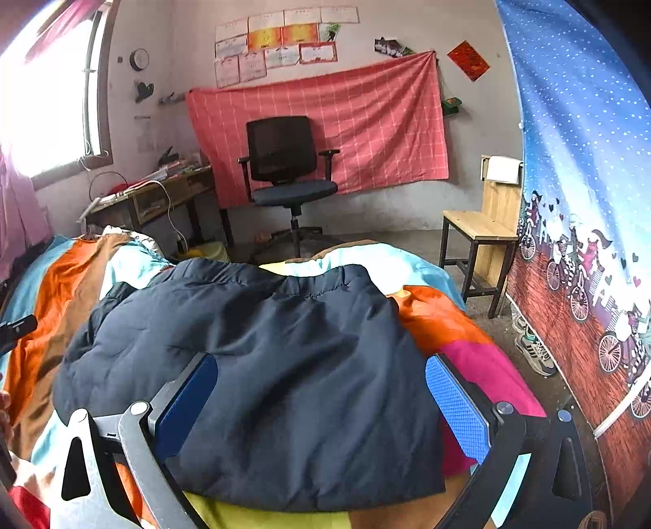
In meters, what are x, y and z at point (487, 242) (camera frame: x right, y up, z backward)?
(0.637, 0.157, -0.800)

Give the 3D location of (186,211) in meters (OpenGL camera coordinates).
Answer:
(-1.140, 0.609, -1.844)

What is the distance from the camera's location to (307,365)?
0.691ft

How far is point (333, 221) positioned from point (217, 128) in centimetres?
118.5

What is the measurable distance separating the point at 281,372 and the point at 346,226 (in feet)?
6.116

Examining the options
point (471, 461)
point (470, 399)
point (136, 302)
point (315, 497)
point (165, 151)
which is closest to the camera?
point (470, 399)

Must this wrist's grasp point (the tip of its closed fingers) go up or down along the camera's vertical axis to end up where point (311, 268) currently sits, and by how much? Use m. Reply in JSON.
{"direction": "up", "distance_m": 0.067}

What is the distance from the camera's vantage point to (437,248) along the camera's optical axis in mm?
1660

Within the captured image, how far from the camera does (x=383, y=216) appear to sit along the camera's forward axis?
1922 mm

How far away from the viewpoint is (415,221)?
75.89 inches

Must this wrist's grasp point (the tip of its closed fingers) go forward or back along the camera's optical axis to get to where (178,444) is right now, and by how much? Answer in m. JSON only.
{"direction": "back", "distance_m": 0.063}

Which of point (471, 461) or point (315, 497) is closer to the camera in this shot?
point (315, 497)

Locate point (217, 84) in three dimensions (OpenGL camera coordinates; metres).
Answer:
(-0.808, 1.553, -1.368)

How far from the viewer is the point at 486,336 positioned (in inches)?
13.93

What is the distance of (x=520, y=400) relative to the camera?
0.240m

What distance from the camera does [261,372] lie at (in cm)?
20.0

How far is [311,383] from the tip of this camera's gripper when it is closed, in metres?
0.086

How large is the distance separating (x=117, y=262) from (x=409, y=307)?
29.73 inches

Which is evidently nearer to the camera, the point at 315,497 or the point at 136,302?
the point at 315,497

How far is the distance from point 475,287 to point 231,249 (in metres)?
1.790

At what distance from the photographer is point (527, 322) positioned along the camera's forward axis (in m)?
0.714

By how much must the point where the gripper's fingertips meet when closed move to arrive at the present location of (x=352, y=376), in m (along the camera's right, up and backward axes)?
(0.025, -0.043, -0.073)

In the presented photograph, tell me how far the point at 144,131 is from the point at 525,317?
237.2 centimetres

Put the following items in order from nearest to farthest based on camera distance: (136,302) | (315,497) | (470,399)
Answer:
(470,399)
(315,497)
(136,302)

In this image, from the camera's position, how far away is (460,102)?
1325mm

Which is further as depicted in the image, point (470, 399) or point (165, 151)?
point (165, 151)

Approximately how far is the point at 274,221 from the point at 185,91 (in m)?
1.378
